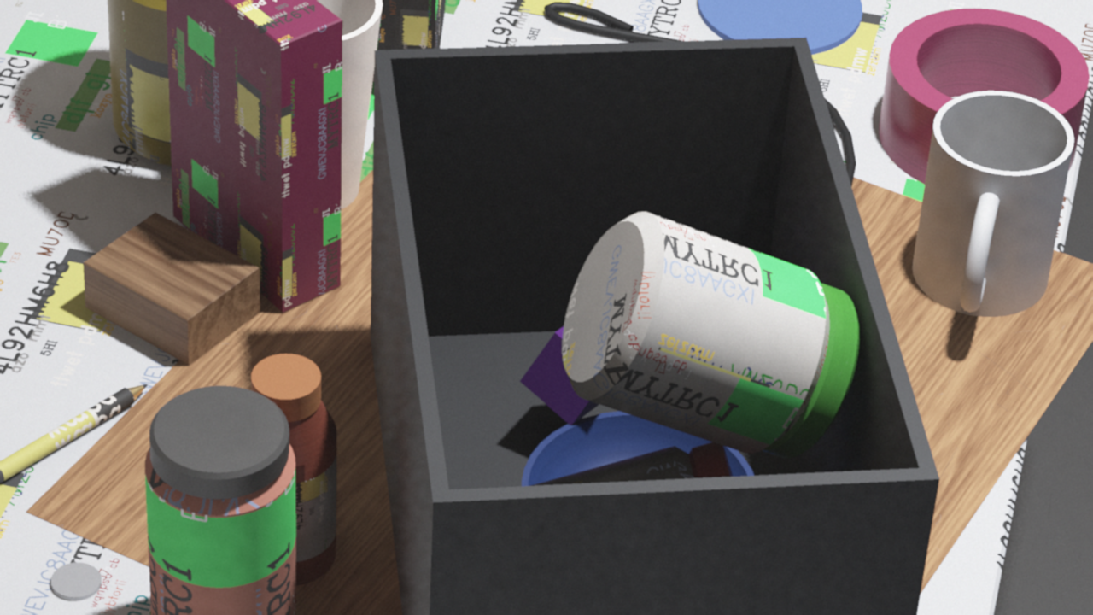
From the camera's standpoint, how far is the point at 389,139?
1.45m

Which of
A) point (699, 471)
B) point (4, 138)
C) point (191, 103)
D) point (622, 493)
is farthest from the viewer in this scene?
point (4, 138)

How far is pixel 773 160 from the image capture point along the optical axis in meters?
1.56

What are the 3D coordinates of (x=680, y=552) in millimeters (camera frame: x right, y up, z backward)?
(53, -97, -1309)

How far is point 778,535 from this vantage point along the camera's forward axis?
131.0 centimetres

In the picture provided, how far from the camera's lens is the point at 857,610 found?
4.404ft

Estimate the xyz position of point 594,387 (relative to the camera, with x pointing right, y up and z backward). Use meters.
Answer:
(0.020, -0.033, -1.367)

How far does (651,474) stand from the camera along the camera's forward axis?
1.40 meters

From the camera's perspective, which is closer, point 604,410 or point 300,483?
point 300,483

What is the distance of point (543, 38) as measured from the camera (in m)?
1.81

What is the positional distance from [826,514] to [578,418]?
24.6cm

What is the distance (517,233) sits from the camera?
157.4 cm

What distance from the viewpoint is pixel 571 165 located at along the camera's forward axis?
155.1 cm

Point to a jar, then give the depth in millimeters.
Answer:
(709, 338), 1354 millimeters

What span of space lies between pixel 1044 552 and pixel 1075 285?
1060 mm

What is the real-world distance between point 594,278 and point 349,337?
0.25 metres

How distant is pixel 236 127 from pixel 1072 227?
1576 mm

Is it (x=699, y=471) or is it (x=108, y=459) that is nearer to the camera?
(x=699, y=471)

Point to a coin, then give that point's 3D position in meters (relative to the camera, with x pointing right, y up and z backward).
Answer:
(76, 581), at (-0.209, -0.122, -1.472)
